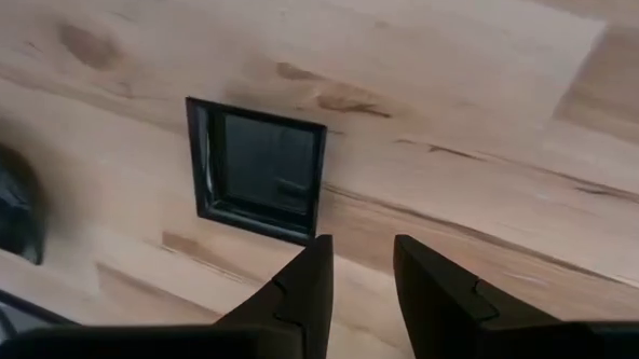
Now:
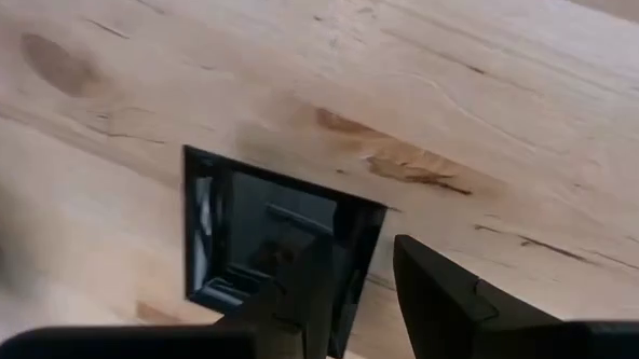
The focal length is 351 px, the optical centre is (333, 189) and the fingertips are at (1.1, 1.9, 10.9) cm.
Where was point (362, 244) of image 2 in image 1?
[316, 160]
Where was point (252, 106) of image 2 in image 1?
[232, 65]
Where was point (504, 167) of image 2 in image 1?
[410, 94]
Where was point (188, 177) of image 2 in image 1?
[191, 123]
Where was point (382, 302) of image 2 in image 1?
[340, 206]
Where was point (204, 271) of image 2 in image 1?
[211, 194]
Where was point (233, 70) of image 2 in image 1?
[217, 39]
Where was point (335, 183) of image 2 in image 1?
[295, 116]
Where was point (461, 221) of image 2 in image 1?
[386, 137]
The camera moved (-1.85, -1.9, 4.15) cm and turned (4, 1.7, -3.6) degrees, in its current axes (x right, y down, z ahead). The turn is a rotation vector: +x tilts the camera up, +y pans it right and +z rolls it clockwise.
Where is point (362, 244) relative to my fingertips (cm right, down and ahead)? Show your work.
Same point in image 1: (316, 160)
Lens distortion: small
With the camera's turn undone = (316, 160) rotated by (-4, -1.7, 3.6) degrees = (307, 183)
Parallax in y = 183 − 244 = -61 px
Pixels from centre = 183 − 189 = -6 px
Depth = (focal length × move down − pixels from centre × move ahead) ÷ parallax = (351 × (-1.9) − (-6) × 4.15) ÷ (-61) = (-666.9 − (-24.9)) ÷ (-61) = -642 ÷ (-61) = 10.5 cm
Right of the camera = (x − centre x) × depth ÷ focal length = (362 − 333) × 10.5 ÷ 351 = 0.9 cm
Down from the camera = (y − centre y) × depth ÷ focal length = (244 − 189) × 10.5 ÷ 351 = 1.6 cm
Offset = (right, down, depth) − fingertips = (0.9, 1.6, 10.5) − (1.1, 1.9, 10.9) = (-0.2, -0.3, -0.4) cm
Is that point where the fingertips would close? yes
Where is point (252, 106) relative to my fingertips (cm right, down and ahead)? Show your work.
Same point in image 1: (232, 65)
Lens distortion: small
With the camera's turn undone = (232, 65) rotated by (-4, -1.7, 3.6) degrees = (230, 85)
Parallax in x = 230 − 252 = -22 px
Pixels from centre = 230 − 333 = -103 px
Depth = (focal length × move right − pixels from centre × move ahead) ÷ parallax = (351 × (-1.85) − (-103) × 4.15) ÷ (-22) = (-649.35 − (-427.45)) ÷ (-22) = -221.9 ÷ (-22) = 10.1 cm
Right of the camera = (x − centre x) × depth ÷ focal length = (252 − 333) × 10.1 ÷ 351 = -2.3 cm
Down from the camera = (y − centre y) × depth ÷ focal length = (106 − 189) × 10.1 ÷ 351 = -2.4 cm
Offset = (right, down, depth) − fingertips = (-2.3, -2.4, 10.1) − (1.1, 1.9, 10.9) = (-3.4, -4.3, -0.8) cm
Is that point where the fingertips would close? no
